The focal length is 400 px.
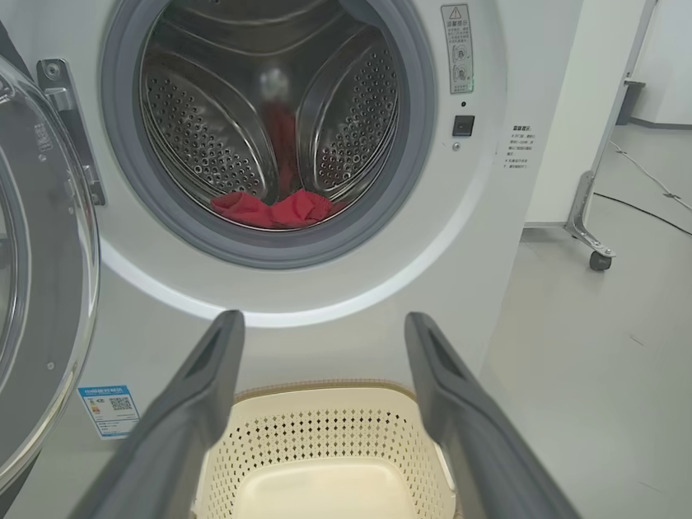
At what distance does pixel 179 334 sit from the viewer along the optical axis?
458mm

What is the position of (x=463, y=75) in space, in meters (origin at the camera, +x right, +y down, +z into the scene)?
(0.112, -0.175, 0.395)

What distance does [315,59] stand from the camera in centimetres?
67.1

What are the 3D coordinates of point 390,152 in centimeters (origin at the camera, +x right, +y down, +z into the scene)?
(4.8, -11.3, 44.0)

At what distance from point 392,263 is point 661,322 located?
77.3 centimetres

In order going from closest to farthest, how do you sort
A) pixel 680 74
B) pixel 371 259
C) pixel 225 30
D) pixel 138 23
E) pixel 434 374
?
pixel 434 374, pixel 138 23, pixel 371 259, pixel 225 30, pixel 680 74

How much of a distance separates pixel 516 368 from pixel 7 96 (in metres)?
0.79

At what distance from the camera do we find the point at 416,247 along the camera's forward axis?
0.47 m

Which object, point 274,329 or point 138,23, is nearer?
point 138,23

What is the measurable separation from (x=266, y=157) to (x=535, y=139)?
0.48m

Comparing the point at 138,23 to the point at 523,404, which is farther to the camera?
the point at 523,404

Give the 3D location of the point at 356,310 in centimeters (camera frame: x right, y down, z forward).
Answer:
(1.2, 6.3, 48.4)

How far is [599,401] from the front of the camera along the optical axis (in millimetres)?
676

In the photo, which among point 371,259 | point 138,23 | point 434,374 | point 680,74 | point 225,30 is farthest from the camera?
point 680,74

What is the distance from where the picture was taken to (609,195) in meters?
1.58

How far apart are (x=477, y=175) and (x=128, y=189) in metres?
0.36

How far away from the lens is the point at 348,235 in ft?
1.48

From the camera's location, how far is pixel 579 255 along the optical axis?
3.785ft

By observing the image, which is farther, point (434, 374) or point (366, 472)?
point (366, 472)

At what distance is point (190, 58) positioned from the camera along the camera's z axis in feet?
2.17

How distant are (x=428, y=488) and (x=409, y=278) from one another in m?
0.24

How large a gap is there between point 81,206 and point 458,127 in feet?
1.13

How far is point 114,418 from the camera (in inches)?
20.00
